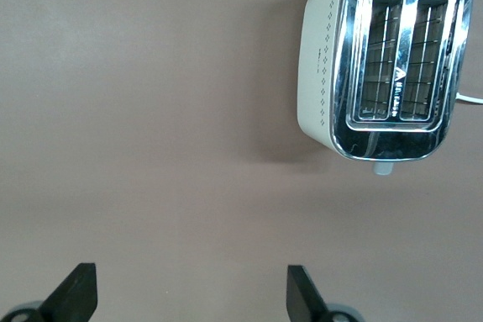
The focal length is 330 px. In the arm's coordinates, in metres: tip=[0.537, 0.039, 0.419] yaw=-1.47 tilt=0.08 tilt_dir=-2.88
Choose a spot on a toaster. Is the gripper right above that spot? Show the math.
Toaster: at (391, 60)
Going straight down, the gripper lands at: (204, 141)
Offset right in the image ≈ 0.226 m
Offset up in the image ≈ 0.122 m
Image right, in the arm's axes = (cos(yaw), sin(yaw)) = (cos(-1.47), sin(-1.47)) = (0.101, -0.995)
Image up, in the arm's axes = (-sin(yaw), cos(yaw)) = (0.995, 0.101)
Move = offset right × image right + offset up × image up = 0.226 × (0.101, -0.995) + 0.122 × (0.995, 0.101) = (0.144, -0.213) m
Target = tip + move = (0.537, 0.039) + (0.144, -0.213) = (0.681, -0.174) m
Length of the move = √(0.144² + (-0.213)²) = 0.257 m
Lined up (within 0.02 m)? 0.257 ≥ 0.02, so no
